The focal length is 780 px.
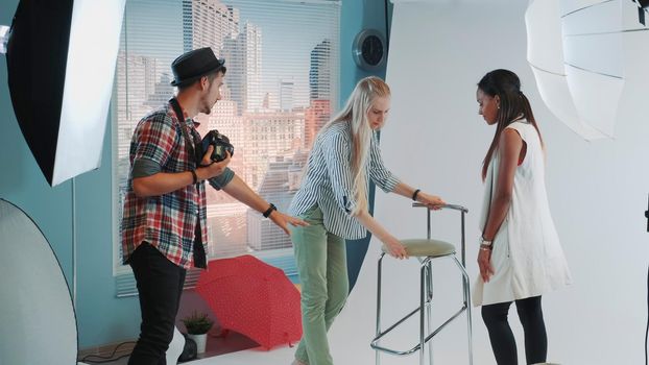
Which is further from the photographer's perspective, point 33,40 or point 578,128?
point 578,128

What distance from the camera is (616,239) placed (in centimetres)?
404

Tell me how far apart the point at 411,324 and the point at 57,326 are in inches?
84.1

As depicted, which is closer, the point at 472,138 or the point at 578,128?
the point at 578,128

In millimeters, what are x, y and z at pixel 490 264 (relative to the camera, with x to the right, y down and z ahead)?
(627, 308, 2924)

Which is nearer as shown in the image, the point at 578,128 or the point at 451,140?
the point at 578,128

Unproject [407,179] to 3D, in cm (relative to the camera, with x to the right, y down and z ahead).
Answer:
(47, -1, 438)

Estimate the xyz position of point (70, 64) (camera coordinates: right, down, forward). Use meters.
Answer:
(-0.58, -0.27, 1.79)

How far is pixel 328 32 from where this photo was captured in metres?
4.57

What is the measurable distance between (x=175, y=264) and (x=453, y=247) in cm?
106

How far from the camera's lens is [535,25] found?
2.53 m

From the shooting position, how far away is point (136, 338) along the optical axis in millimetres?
3996

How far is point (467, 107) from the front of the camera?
4.33 m

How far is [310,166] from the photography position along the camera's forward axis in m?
3.20

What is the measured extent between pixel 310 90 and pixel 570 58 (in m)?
2.27

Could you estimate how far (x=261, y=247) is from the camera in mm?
4418

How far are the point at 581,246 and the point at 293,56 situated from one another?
1.89 metres

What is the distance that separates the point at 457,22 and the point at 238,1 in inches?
48.6

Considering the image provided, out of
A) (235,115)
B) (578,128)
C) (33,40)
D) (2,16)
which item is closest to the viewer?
(33,40)

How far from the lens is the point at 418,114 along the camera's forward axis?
14.5ft

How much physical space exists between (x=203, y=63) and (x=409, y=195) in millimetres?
1174

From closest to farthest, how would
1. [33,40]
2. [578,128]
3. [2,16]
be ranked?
[33,40] < [578,128] < [2,16]

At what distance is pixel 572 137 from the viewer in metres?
4.11
